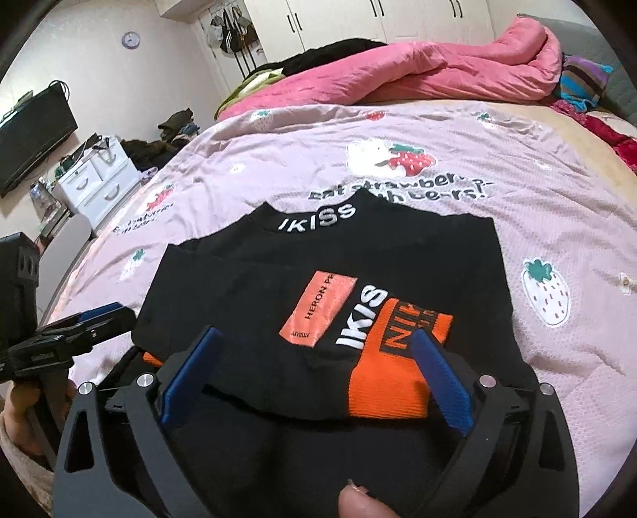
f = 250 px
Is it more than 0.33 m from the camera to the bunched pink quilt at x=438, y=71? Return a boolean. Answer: true
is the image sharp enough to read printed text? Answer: Yes, it's bright and sharp enough to read the larger lettering.
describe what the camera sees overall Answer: A wide-angle view of a bedroom, with a dark garment with white lettering and orange patches laid on a bed between two gripper fingers with blue pads. A pink quilt is bunched toward the far side of the bed. Behind it are white cabinets, a small white chest of drawers and a wall-mounted TV.
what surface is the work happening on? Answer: A bed covered with a pale pinkish-lilac sheet that has a strawberry print.
